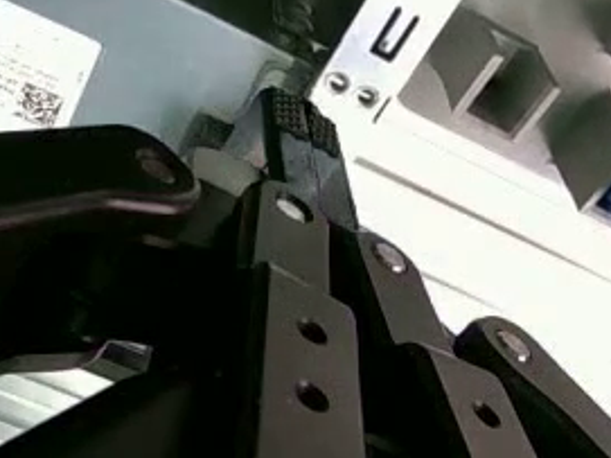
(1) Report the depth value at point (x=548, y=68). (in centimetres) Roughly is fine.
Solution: Approx. 35 centimetres.
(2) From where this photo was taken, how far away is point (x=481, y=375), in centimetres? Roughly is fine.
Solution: Approx. 11 centimetres.
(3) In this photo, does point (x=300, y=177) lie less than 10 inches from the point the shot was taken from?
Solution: Yes.
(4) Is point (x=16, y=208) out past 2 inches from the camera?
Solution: Yes.
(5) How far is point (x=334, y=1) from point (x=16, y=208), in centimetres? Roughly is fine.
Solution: Approx. 17 centimetres.
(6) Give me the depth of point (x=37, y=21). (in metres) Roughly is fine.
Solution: Approx. 0.20 metres.
